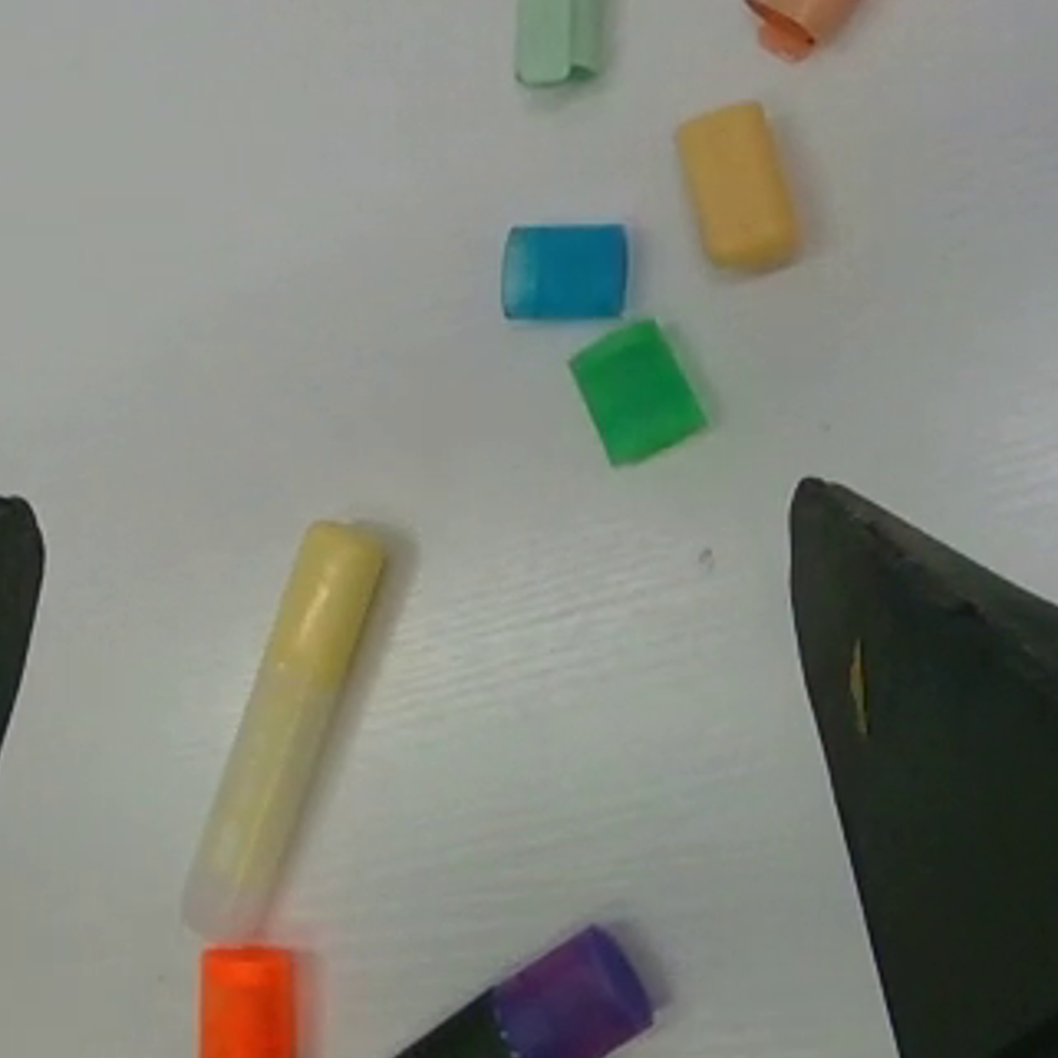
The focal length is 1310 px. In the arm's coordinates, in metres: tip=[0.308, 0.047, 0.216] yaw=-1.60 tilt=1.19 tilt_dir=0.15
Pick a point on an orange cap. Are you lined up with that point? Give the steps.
Orange cap: at (245, 983)
Where the gripper would land if it went straight down: (764, 623)
Error right in the picture ≈ -0.141 m
Error up in the picture ≈ -0.089 m
Picture right, in the arm's axes = (cos(yaw), sin(yaw)) = (cos(-1.60), sin(-1.60)) = (-0.029, -1.000)
Picture up, in the arm's axes = (-sin(yaw), cos(yaw)) = (1.000, -0.029)
Move = error right × picture right + error up × picture up = -0.141 × (-0.029, -1.000) + (-0.089) × (1.000, -0.029) = (-0.085, 0.144) m
Target = tip + move = (0.308, 0.047) + (-0.085, 0.144) = (0.223, 0.191) m
Distance to move = √((-0.085)² + 0.144²) = 0.167 m
Lined up (within 0.02 m)? 0.167 ≥ 0.02, so no
